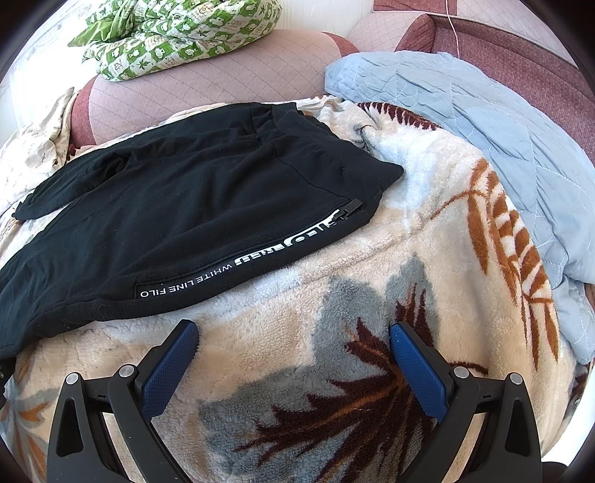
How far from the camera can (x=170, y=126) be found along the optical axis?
10.73 inches

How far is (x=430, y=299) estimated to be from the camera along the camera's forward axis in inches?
4.53

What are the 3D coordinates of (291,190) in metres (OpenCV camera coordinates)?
(-0.001, -0.051, 0.171)

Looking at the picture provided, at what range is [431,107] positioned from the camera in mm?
197

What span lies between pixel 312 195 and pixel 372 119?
0.211 metres

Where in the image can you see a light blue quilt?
(501, 148)

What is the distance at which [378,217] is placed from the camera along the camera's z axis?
16.2 cm

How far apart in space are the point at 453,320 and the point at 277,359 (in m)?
0.099

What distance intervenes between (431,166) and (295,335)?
15.6 cm

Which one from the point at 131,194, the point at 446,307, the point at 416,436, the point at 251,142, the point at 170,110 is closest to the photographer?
the point at 416,436

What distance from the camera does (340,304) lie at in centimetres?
11.8

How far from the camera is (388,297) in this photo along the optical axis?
0.393ft

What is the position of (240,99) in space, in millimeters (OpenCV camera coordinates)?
(-119, -351, 415)

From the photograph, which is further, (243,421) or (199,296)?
(199,296)

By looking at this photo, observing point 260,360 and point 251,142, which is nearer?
point 260,360

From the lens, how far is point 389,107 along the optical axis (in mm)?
240

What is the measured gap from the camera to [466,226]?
0.112 metres

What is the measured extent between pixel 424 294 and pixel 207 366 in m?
0.124
